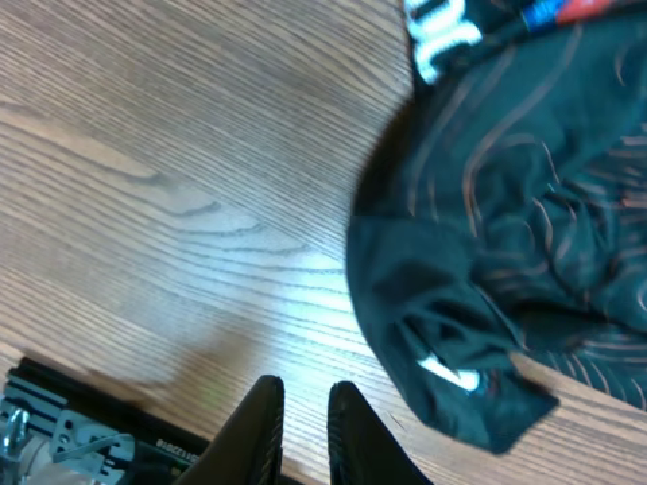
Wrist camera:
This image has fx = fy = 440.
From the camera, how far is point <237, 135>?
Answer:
24.9 centimetres
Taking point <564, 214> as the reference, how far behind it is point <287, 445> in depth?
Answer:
10.3 centimetres
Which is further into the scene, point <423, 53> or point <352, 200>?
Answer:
point <352, 200>
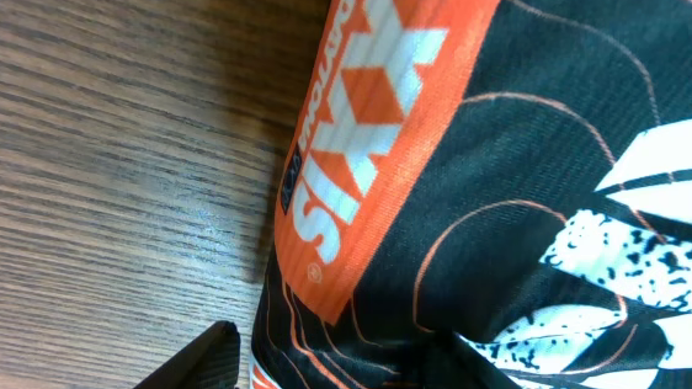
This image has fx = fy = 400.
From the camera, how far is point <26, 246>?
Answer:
9.7 centimetres
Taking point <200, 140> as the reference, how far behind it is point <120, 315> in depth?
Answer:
2.6 centimetres
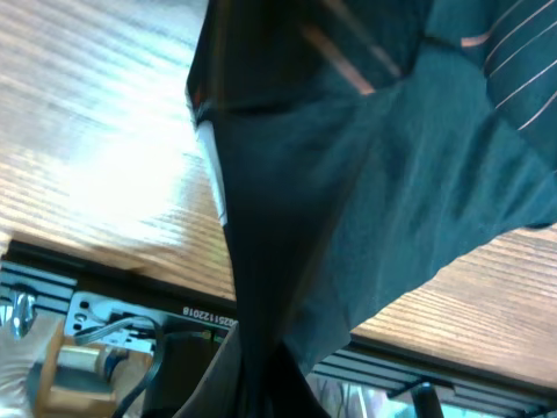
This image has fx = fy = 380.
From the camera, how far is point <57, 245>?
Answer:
25.8 centimetres
